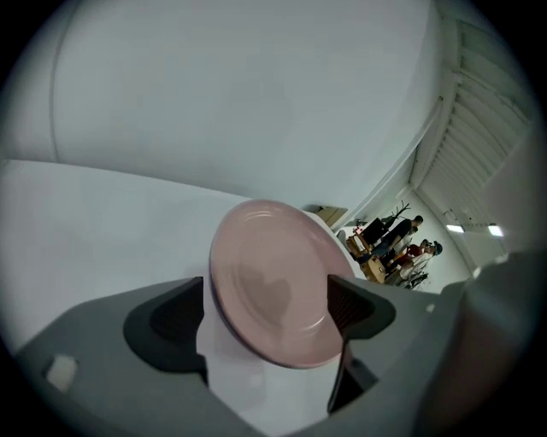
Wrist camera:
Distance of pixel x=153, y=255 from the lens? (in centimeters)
12.6

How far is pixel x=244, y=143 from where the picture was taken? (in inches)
12.6

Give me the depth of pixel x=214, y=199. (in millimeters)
252

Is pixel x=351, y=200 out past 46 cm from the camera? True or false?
true

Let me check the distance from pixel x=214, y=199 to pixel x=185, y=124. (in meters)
0.190

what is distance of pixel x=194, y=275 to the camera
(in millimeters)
142

